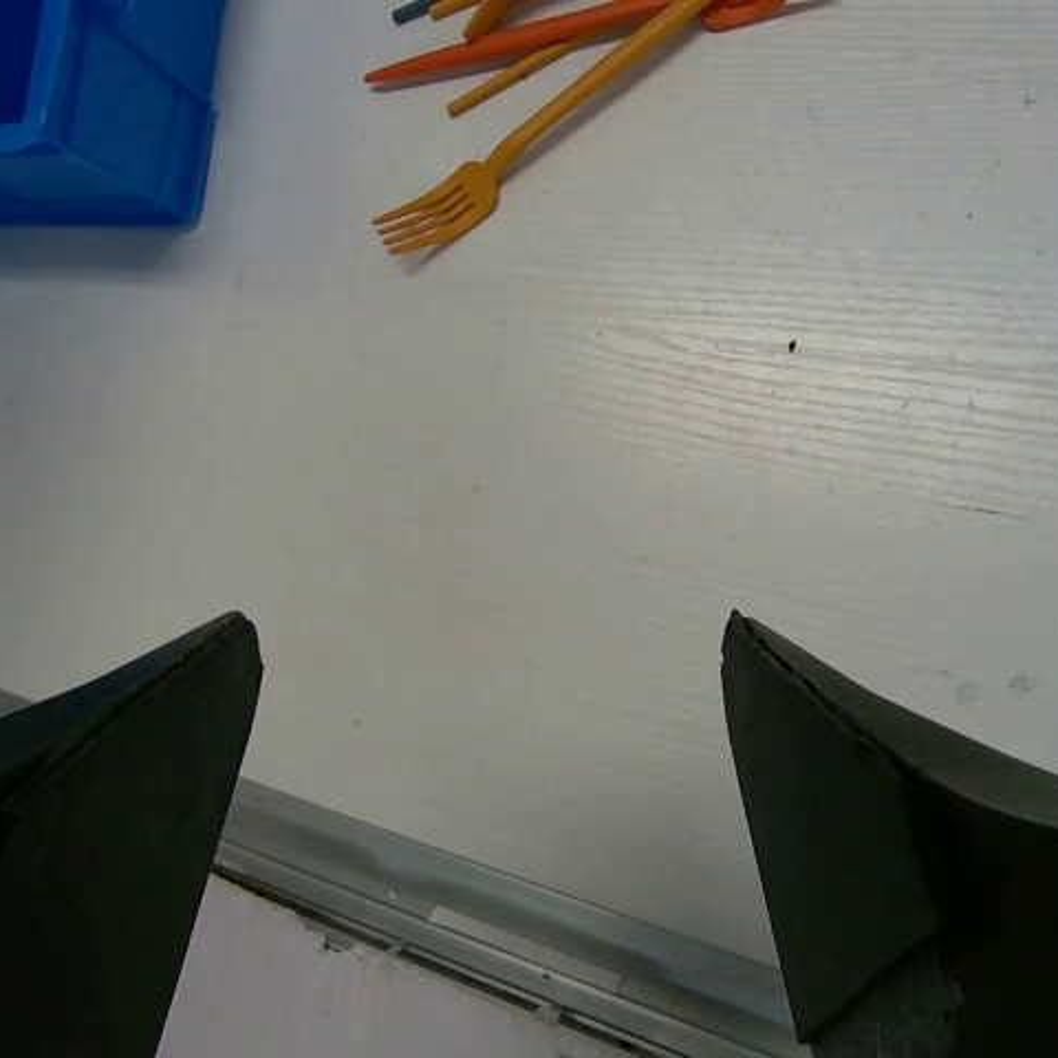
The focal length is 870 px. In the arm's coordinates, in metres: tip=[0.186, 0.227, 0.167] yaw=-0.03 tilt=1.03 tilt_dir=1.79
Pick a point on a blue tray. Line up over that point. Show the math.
Blue tray: at (80, 153)
Spot straight below the gripper: (678, 633)
Offset right in the picture ≈ -0.207 m
Offset up in the picture ≈ 0.176 m
Picture right, in the arm's axes = (cos(yaw), sin(yaw)) = (cos(-0.03), sin(-0.03)) = (1.000, -0.030)
Picture up, in the arm's axes = (-sin(yaw), cos(yaw)) = (0.030, 1.000)
Move = offset right × picture right + offset up × picture up = -0.207 × (1.000, -0.030) + 0.176 × (0.030, 1.000) = (-0.202, 0.182) m
Goal = tip + move = (0.186, 0.227) + (-0.202, 0.182) = (-0.016, 0.409) m
Length of the move = √((-0.202)² + 0.182²) = 0.272 m
Already lined up (within 0.02 m)? 0.272 ≥ 0.02, so no
